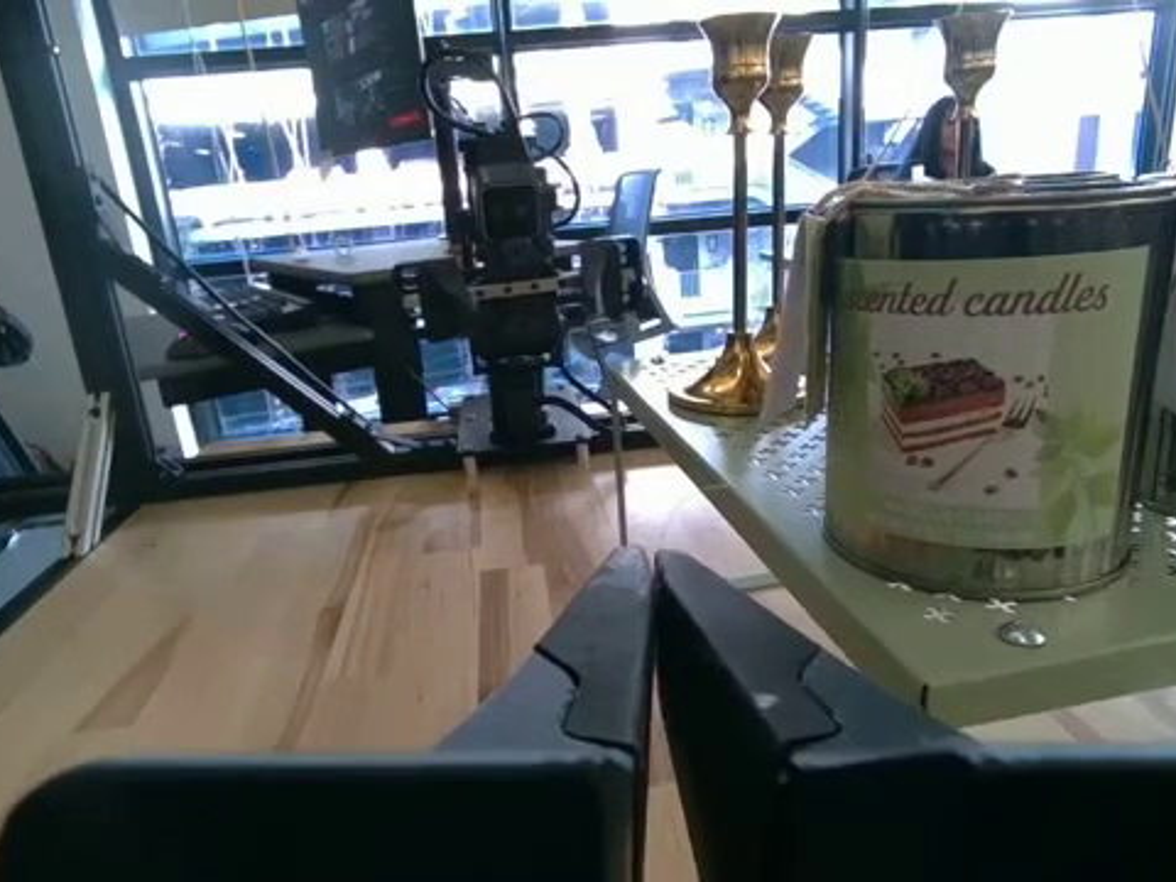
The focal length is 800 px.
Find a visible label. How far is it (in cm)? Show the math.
Pixel: (988, 344)
Endpoints: (988, 260), (988, 547)
Size in pixels = 547 - 260 = 287 px
Real size ~ 6.5 cm
Distance = focal length * real size / size in pixels = 800 * 6.5 / 287 = 18.1 cm
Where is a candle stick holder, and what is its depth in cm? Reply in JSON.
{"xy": [792, 45], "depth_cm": 37.0}
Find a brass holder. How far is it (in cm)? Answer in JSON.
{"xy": [726, 393], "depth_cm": 35.9}
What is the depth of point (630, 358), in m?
0.45
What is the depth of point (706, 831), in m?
0.08
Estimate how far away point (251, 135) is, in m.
3.22
